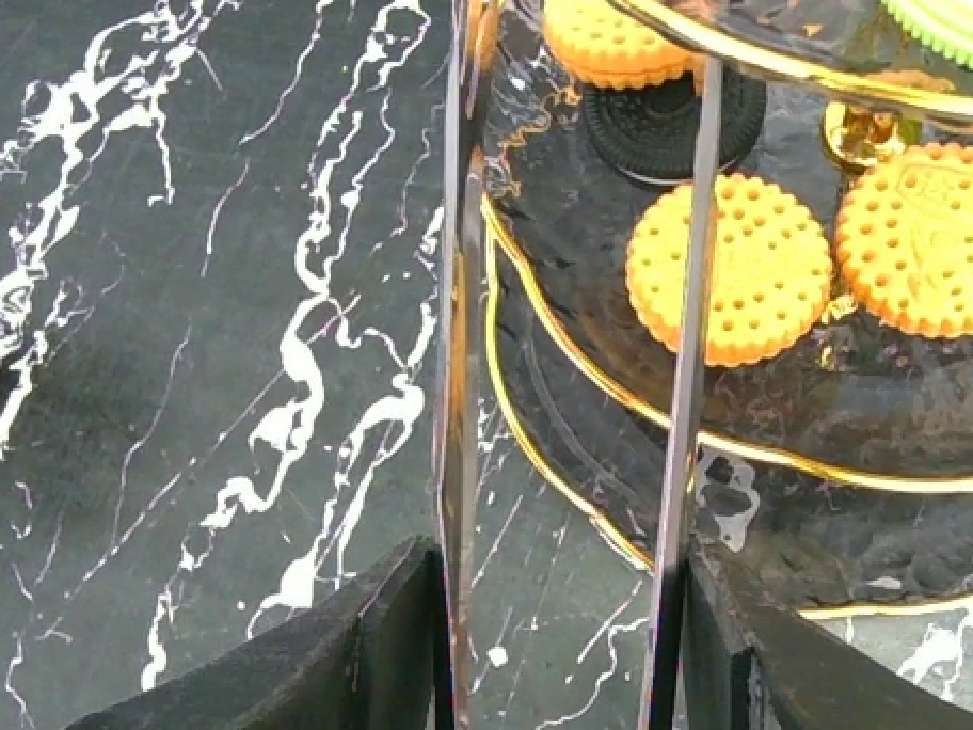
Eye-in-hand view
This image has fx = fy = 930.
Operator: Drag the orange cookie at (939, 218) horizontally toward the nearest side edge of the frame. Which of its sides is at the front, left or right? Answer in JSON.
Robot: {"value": "right"}
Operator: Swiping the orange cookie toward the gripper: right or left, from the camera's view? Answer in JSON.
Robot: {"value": "left"}
